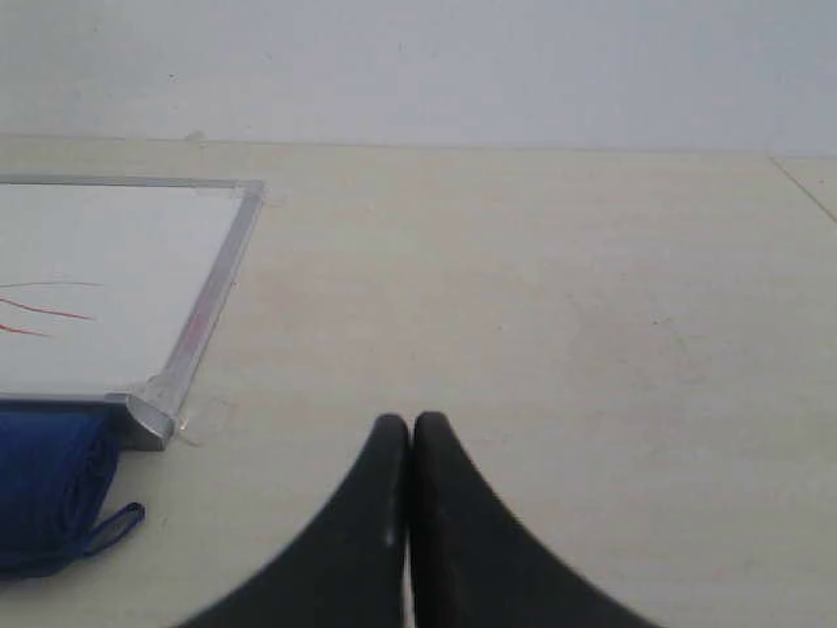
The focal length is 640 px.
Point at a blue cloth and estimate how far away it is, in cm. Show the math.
Pixel: (59, 457)
Edge pixels: (71, 411), (71, 561)
Size in pixels = 561 - 411 = 150 px
True size ≈ 6.7 cm
Distance from the camera = focal length * true size / size in pixels = 640 * 6.7 / 150 = 28.6 cm
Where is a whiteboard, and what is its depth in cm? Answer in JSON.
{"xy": [109, 264], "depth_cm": 48.5}
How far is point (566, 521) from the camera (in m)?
0.311
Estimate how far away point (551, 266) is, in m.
0.495
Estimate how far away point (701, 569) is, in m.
0.291
